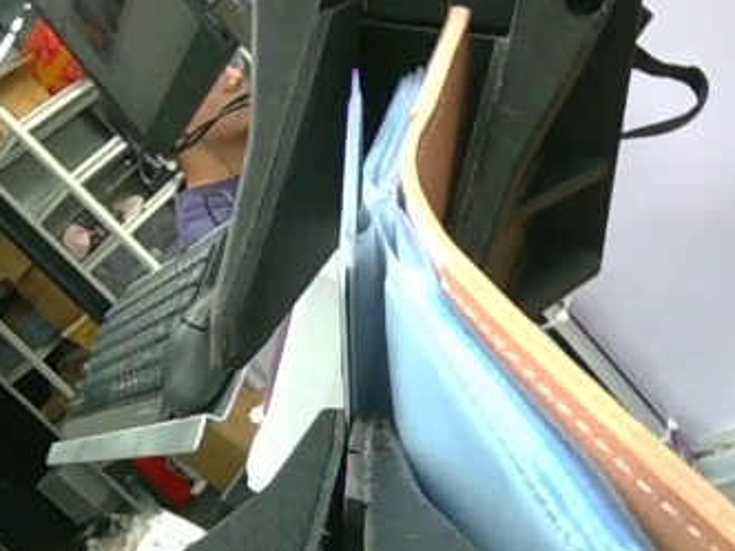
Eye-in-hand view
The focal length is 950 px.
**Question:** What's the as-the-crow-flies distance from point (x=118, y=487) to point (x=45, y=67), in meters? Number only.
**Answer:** 2.00

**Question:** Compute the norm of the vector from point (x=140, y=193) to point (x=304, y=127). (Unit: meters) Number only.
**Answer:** 4.61

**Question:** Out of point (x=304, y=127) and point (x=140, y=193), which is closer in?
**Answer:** point (x=304, y=127)

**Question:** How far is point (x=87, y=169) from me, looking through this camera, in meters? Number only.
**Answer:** 4.45

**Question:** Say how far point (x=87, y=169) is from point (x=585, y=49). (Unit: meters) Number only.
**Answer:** 4.49

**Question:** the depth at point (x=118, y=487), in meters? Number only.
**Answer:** 4.61

